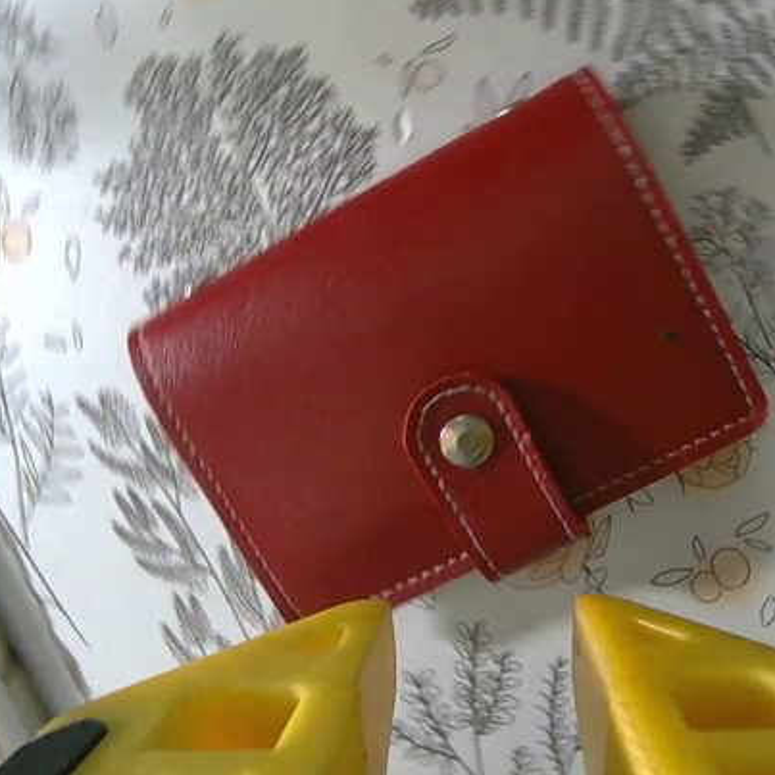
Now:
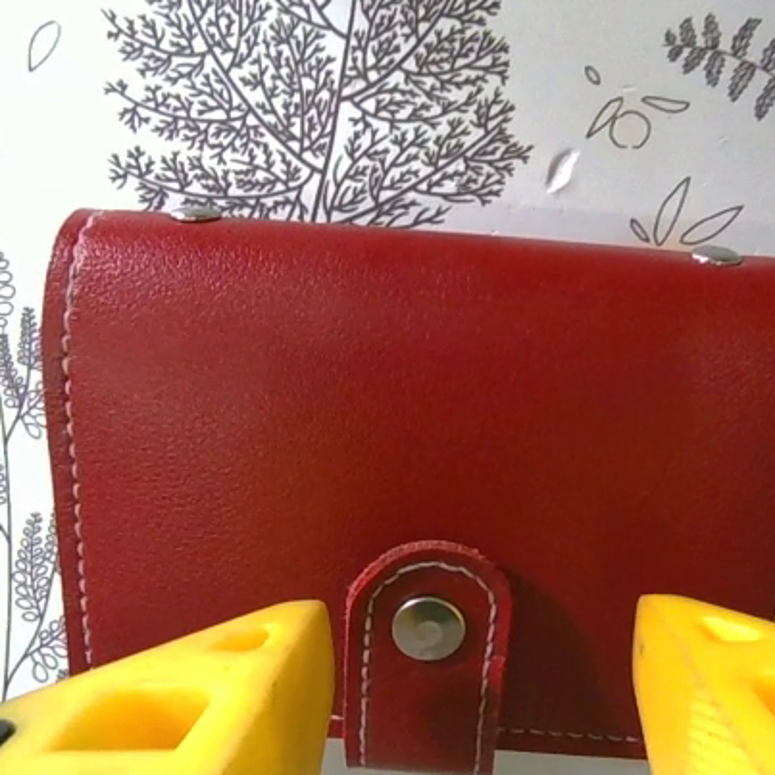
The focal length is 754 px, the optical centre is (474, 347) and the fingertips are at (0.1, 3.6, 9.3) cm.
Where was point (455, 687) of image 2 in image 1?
[513, 474]
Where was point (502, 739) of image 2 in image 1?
[584, 505]
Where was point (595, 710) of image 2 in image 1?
[630, 446]
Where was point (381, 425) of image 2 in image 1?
[364, 334]
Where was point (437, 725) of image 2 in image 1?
[523, 513]
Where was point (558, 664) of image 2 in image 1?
[578, 424]
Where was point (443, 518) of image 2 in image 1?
[432, 364]
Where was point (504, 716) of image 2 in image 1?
[569, 483]
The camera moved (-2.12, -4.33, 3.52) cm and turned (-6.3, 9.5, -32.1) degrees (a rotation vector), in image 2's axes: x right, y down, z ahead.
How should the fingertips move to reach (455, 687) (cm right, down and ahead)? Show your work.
Same point in image 1: (513, 474)
Lens distortion: small
Corrected for the turn = (513, 474) rotated by (6.3, -9.5, 32.1) degrees = (343, 362)
Shift in y = 362 − 687 = -325 px
Pixels from centre = 362 − 347 = 15 px
Depth = (focal length × move down − pixels from centre × move ahead) / shift = (754 × (-4.33) − 15 × 3.52) / (-325) = (-3264.82 − 52.8) / (-325) = -3317.62 / (-325) = 10.2 cm
Right of the camera = (x − centre x) × depth / focal length = (455 − 474) × 10.2 / 754 = -0.3 cm
Down from the camera = (y − centre y) × depth / focal length = (687 − 347) × 10.2 / 754 = 4.6 cm
Offset = (right, down, depth) − fingertips = (-0.3, 4.6, 10.2) − (0.1, 3.6, 9.3) = (-0.4, 1.0, 0.9) cm
Between the fingers? maybe
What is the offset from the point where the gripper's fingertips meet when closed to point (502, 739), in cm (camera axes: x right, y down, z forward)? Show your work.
Same point in image 1: (584, 505)
Lens distortion: small
Corrected for the turn = (584, 505) rotated by (6.3, -9.5, 32.1) degrees = (387, 423)
Shift in y = 423 − 739 = -316 px
Pixels from centre = 423 − 347 = 76 px
Depth = (focal length × move down − pixels from centre × move ahead) / shift = (754 × (-4.33) − 76 × 3.52) / (-316) = (-3264.82 − 267.52) / (-316) = -3532.34 / (-316) = 11.2 cm
Right of the camera = (x − centre x) × depth / focal length = (502 − 474) × 11.2 / 754 = 0.4 cm
Down from the camera = (y − centre y) × depth / focal length = (739 − 347) × 11.2 / 754 = 5.8 cm
Offset = (right, down, depth) − fingertips = (0.4, 5.8, 11.2) − (0.1, 3.6, 9.3) = (0.3, 2.2, 1.9) cm
Between the fingers? no
